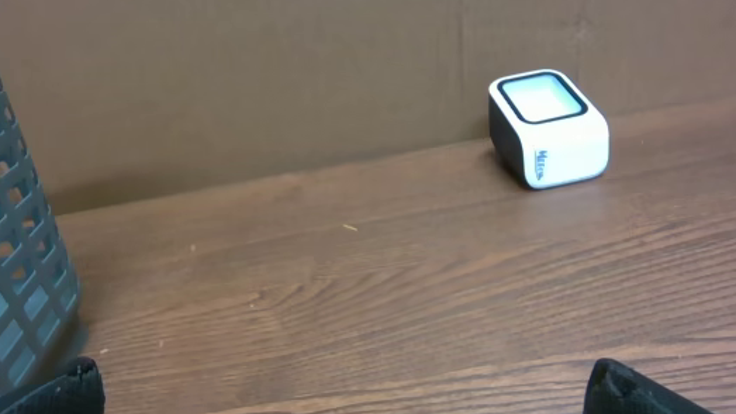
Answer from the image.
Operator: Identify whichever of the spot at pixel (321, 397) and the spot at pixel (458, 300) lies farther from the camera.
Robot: the spot at pixel (458, 300)
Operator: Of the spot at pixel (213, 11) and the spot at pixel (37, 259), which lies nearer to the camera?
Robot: the spot at pixel (37, 259)
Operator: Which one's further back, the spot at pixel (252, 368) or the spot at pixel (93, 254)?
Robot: the spot at pixel (93, 254)
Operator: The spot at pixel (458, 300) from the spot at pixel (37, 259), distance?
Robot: 12.6 in
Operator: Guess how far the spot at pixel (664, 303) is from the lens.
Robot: 12.9 in
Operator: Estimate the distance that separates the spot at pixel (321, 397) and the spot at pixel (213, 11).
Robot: 18.7 in
